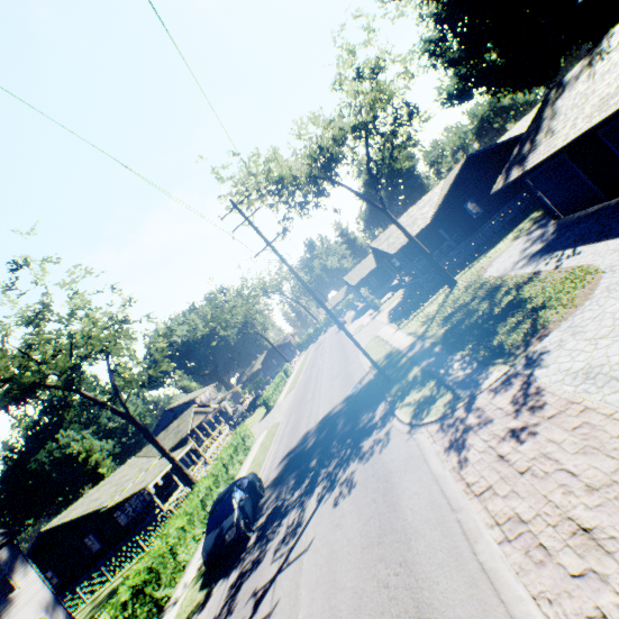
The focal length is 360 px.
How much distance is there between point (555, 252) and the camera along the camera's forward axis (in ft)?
51.4

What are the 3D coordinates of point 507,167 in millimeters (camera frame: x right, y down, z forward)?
(11401, -8176, 20069)

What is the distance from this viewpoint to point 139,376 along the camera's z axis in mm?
29509

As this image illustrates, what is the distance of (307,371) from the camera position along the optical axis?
49373 mm

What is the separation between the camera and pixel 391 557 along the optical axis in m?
7.88

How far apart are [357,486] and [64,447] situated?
2814 inches

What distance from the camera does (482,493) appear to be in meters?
7.35

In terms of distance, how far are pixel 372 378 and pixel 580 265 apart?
11.9 m

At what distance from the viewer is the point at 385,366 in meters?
20.6

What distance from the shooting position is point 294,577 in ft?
33.0

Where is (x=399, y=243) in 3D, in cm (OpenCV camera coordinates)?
(824, -611, 3235)

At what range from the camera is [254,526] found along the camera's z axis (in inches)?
615

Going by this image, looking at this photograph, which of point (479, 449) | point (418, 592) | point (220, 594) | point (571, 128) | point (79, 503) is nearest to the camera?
point (418, 592)

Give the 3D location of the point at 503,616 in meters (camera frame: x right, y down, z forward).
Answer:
(2.73, 4.29, 5.23)

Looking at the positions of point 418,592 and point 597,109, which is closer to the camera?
point 418,592

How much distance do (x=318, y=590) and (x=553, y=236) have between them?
18213 mm

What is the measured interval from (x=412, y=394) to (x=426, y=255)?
46.3ft

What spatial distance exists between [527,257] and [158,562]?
22298 millimetres

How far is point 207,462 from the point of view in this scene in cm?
4730

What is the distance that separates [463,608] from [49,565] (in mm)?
43271

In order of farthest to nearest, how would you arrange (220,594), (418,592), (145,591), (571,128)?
(145,591), (571,128), (220,594), (418,592)

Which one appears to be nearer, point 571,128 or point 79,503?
point 571,128

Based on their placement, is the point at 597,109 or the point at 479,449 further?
the point at 597,109
